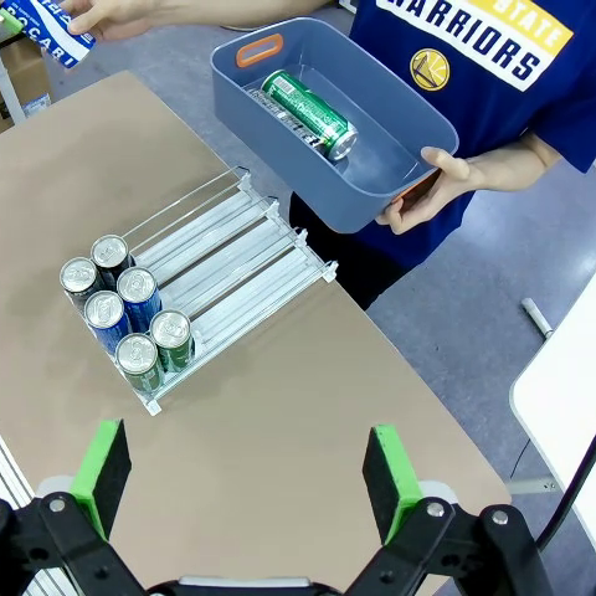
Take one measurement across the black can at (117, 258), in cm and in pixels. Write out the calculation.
Actual span ≈ 4.8 cm
Opposite edges: (98, 269), (129, 252)
Span in pixels = sqrt((129 - 98)^2 + (269 - 252)^2) = 35 px
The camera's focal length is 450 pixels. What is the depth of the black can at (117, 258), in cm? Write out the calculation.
Distance from the camera = focal length * actual span / span in pixels = 450 * 4.8 / 35 = 61.7 cm
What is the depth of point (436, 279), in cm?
182.0
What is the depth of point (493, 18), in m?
0.408
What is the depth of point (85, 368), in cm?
66.1
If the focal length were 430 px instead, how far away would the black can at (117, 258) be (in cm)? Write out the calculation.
Distance from the camera = focal length * actual span / span in pixels = 430 * 4.8 / 35 = 59.0 cm
